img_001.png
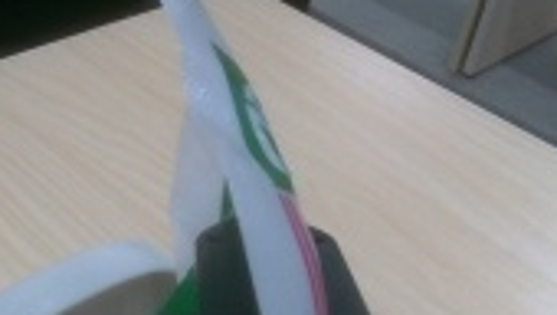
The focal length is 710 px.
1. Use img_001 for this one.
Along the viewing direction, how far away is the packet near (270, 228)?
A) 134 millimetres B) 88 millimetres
B)
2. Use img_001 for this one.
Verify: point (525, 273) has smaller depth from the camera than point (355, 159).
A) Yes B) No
A)
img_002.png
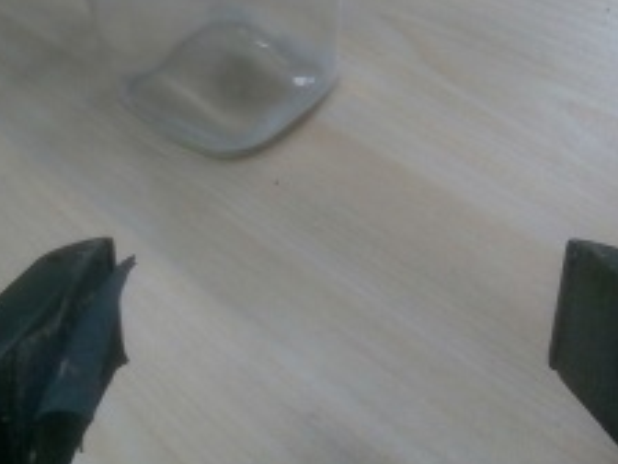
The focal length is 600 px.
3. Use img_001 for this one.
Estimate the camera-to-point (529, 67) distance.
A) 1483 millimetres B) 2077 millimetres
B)
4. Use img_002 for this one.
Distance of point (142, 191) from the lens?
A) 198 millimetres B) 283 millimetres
A)
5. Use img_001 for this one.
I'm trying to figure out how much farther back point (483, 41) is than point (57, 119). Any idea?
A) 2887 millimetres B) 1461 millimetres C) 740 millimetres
B)
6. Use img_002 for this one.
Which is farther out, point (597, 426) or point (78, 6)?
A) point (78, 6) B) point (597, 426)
A)
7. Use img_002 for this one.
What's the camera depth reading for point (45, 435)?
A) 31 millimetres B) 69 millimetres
B)
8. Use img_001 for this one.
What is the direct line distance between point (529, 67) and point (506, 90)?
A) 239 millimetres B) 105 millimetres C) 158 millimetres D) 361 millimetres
C)
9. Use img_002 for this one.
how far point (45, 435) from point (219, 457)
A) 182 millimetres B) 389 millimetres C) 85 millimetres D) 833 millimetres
C)
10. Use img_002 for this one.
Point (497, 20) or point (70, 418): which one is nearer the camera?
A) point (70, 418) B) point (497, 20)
A)
